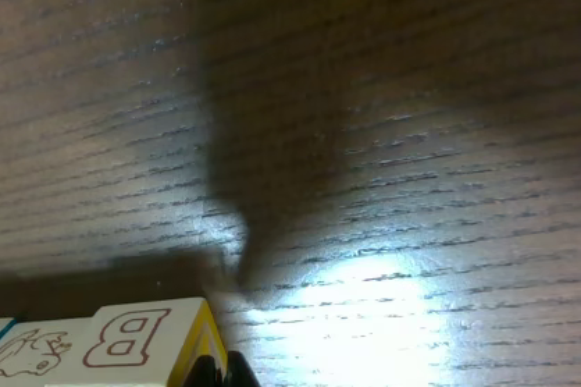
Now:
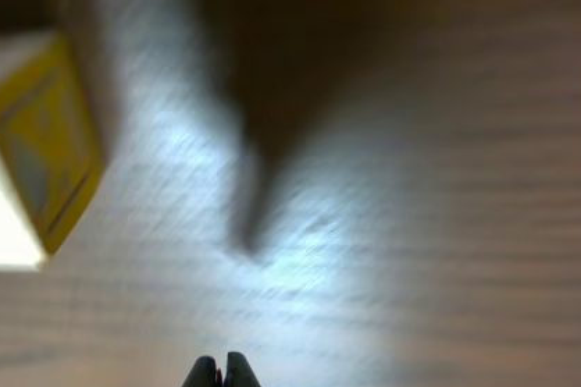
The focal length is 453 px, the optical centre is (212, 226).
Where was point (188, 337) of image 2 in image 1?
out of view
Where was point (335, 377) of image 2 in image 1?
out of view
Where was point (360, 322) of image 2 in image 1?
out of view
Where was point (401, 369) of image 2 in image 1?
out of view
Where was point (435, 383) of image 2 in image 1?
out of view
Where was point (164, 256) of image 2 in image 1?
out of view
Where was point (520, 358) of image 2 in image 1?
out of view
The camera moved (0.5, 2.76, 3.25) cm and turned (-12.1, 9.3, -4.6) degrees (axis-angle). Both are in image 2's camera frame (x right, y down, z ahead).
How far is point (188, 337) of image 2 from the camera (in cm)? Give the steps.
In image 1: out of view, so can't triangulate
Depth ≈ 12.8 cm
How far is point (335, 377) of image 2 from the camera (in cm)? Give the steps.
In image 1: out of view, so can't triangulate
Depth ≈ 12.9 cm
